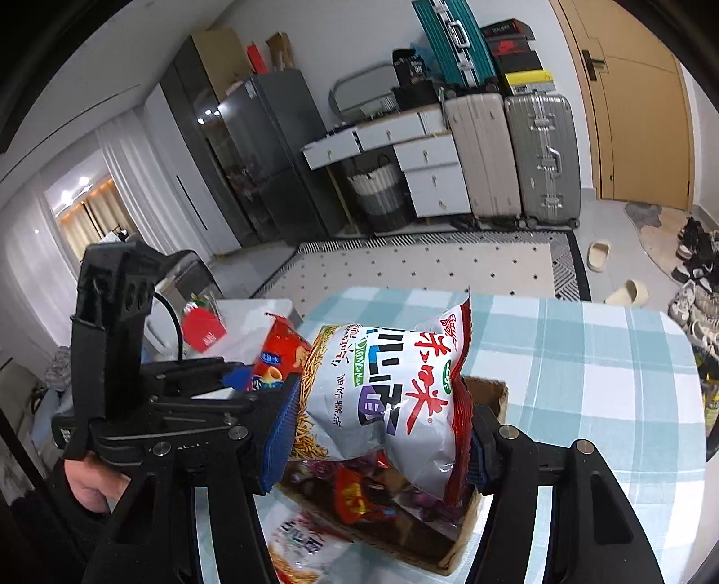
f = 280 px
In this photo, does point x=190, y=169 lie less than 90 centimeters from the point the shot was taken from?
Answer:
No
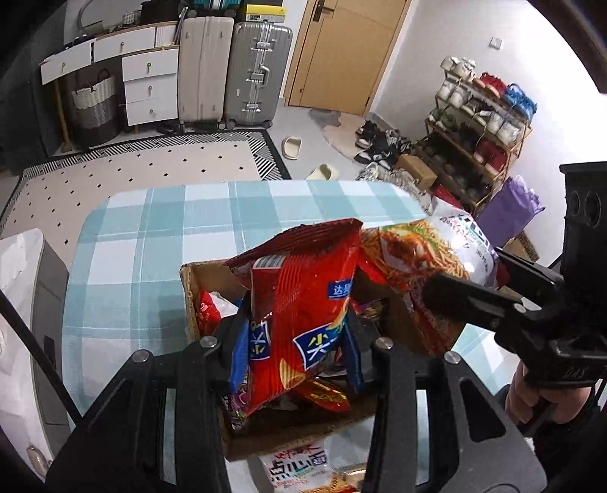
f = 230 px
In this photo, does point x=243, y=150 lie less than 82 centimeters from the point the shot was taken from?
Answer:
No
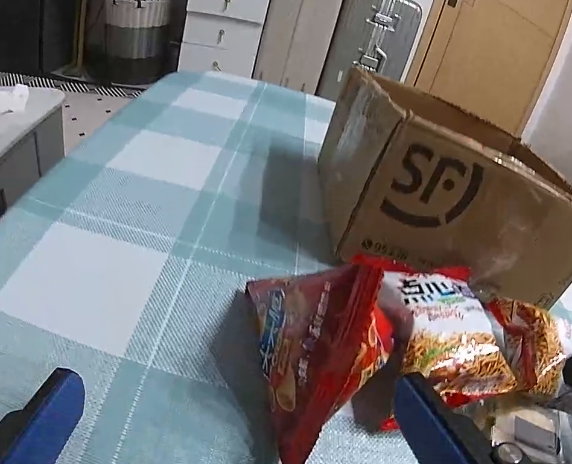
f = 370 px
In this photo, does point x=70, y=456 lie less than 20 centimeters from the point the shot was taken from?
Answer:
Yes
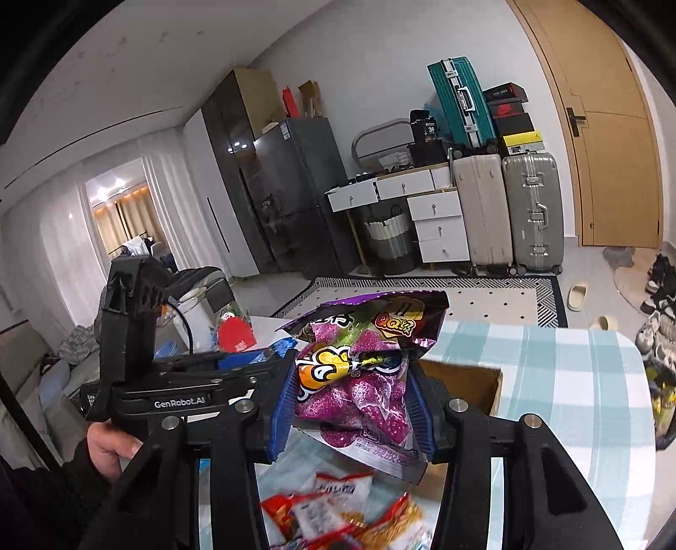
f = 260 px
In this photo, does point x=419, y=136 lie less than 64 centimeters from the point the shot was taken from?
Answer:
No
